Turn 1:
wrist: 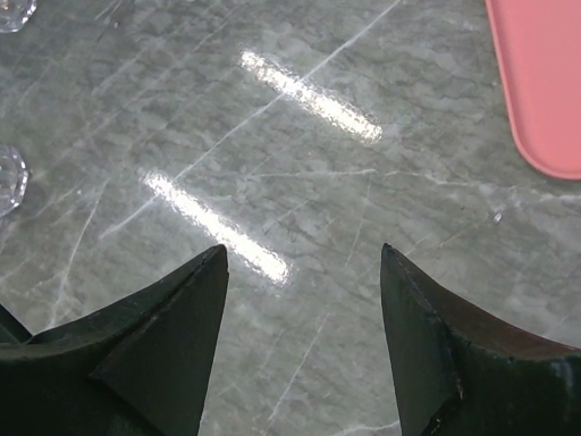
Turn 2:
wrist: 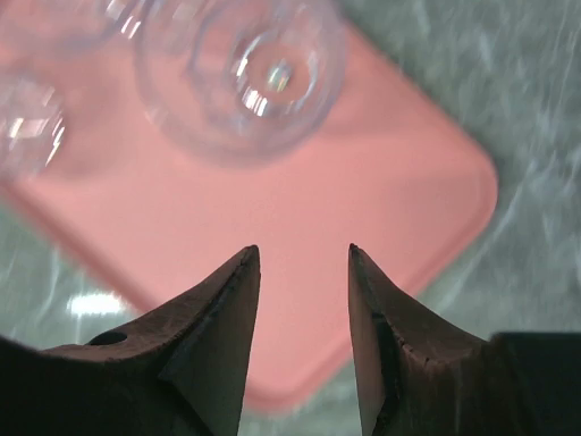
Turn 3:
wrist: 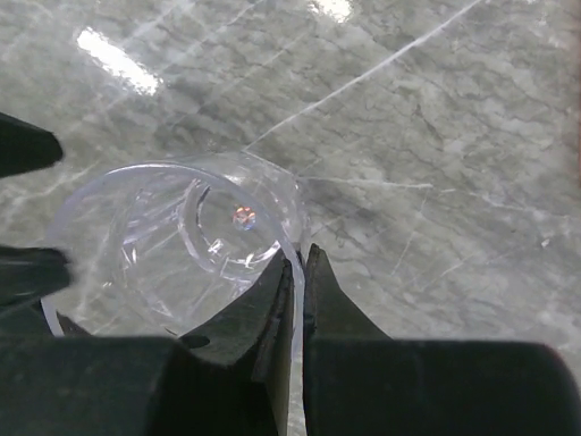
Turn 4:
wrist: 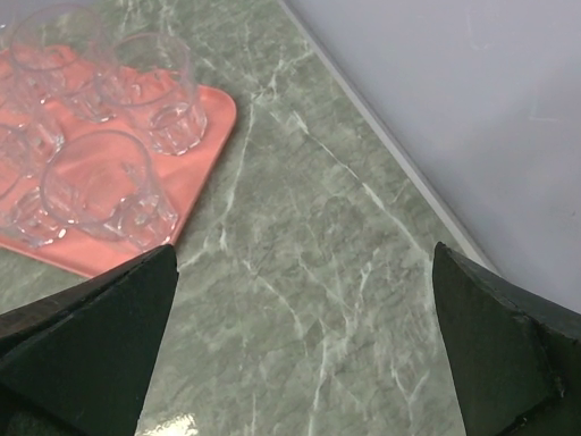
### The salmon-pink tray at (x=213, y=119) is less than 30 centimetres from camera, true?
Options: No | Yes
No

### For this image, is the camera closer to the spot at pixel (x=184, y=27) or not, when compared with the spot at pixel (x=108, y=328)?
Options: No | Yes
No

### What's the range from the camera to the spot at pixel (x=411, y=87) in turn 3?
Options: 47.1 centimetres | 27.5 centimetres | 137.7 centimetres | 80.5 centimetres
27.5 centimetres

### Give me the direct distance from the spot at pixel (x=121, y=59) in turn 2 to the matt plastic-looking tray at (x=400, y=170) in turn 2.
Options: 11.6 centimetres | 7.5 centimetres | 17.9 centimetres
17.9 centimetres

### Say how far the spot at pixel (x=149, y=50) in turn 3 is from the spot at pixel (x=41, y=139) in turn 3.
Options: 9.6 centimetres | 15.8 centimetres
15.8 centimetres

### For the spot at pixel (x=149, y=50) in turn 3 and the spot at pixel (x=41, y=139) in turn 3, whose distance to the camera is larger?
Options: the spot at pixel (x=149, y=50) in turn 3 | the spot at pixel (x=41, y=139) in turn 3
the spot at pixel (x=149, y=50) in turn 3

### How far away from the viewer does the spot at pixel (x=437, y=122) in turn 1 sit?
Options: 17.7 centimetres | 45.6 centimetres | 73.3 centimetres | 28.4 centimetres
28.4 centimetres

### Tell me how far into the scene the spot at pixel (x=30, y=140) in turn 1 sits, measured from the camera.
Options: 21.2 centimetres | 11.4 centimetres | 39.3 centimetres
39.3 centimetres

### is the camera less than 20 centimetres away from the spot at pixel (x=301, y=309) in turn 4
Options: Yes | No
No

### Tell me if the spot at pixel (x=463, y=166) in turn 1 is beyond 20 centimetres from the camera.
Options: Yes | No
Yes

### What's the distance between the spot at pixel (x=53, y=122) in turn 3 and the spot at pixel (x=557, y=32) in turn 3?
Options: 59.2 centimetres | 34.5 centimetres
34.5 centimetres

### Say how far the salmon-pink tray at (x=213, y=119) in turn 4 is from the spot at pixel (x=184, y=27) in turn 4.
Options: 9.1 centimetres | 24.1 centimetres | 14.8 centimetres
14.8 centimetres

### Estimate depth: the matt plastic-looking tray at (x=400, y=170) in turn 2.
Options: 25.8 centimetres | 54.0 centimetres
25.8 centimetres

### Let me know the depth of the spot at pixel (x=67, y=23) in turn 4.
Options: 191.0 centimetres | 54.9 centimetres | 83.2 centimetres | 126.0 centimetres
54.9 centimetres

